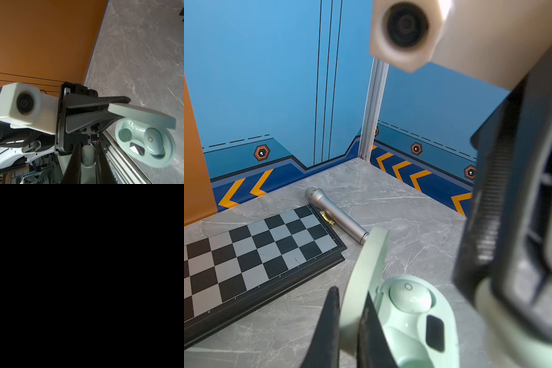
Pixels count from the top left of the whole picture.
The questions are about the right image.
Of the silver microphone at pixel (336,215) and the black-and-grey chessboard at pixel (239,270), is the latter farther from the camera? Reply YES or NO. NO
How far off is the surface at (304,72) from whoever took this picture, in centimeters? 54.1 centimeters
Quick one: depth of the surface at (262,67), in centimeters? 45.1 centimeters
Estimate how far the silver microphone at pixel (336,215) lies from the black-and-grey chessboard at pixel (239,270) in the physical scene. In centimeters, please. 23.8 centimeters
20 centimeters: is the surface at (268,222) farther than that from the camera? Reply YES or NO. YES
